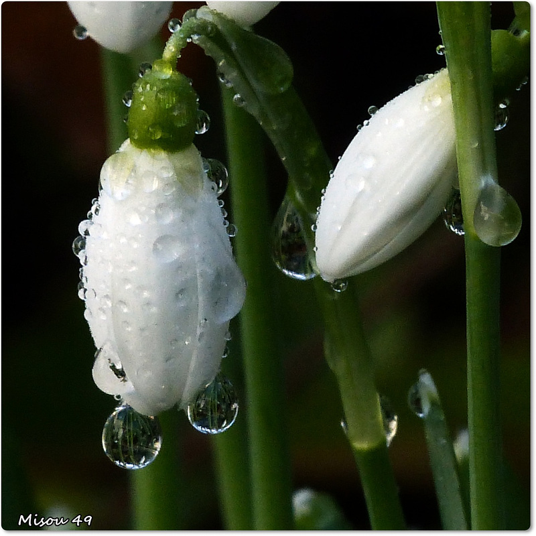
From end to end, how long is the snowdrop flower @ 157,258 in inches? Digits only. 0.8
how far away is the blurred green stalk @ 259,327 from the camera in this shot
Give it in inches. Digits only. 3.6
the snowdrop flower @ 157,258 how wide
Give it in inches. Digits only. 0.4
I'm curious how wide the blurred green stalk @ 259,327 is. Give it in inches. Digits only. 0.1
